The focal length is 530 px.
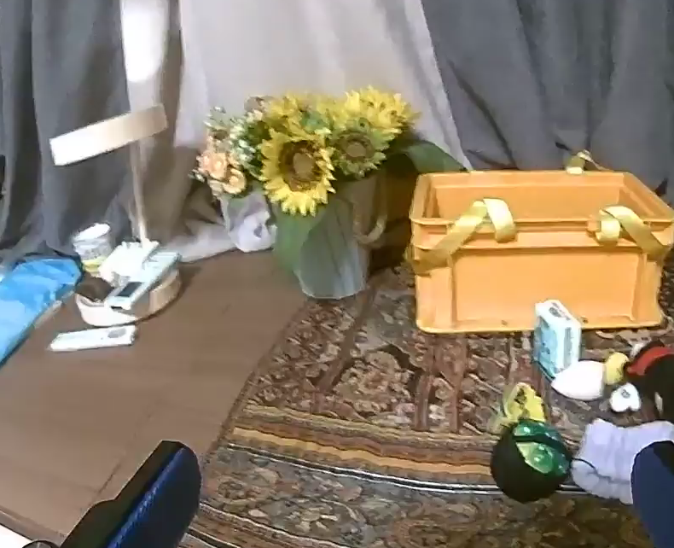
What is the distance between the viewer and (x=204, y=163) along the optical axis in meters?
0.619

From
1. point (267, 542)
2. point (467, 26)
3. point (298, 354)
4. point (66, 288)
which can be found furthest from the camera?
point (66, 288)

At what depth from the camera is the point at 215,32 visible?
0.726 meters

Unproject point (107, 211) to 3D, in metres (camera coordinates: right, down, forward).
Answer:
(-0.464, -0.126, 0.976)

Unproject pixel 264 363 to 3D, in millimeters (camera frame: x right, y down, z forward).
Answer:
(-84, 101, 593)

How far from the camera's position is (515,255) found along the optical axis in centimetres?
53.5

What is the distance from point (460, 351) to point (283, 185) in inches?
10.60

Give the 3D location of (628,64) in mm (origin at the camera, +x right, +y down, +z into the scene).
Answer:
(373, -284, 574)

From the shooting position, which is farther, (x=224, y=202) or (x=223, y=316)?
(x=224, y=202)

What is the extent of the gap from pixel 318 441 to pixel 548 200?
442mm

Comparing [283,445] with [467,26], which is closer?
[283,445]

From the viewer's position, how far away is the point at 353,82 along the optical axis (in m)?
0.746

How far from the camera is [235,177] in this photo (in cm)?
60.2

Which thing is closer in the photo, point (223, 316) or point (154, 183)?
point (223, 316)

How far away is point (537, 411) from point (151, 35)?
79.1 centimetres

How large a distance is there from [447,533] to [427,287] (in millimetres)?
300

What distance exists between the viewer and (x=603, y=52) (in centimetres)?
61.5

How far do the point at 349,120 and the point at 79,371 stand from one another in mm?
470

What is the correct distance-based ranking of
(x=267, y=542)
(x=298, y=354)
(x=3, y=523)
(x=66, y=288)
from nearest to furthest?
(x=267, y=542) < (x=3, y=523) < (x=298, y=354) < (x=66, y=288)

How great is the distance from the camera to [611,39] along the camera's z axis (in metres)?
0.582

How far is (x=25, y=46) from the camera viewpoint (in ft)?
2.593

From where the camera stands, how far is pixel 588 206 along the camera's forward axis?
65.0 cm

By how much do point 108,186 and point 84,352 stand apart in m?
0.410
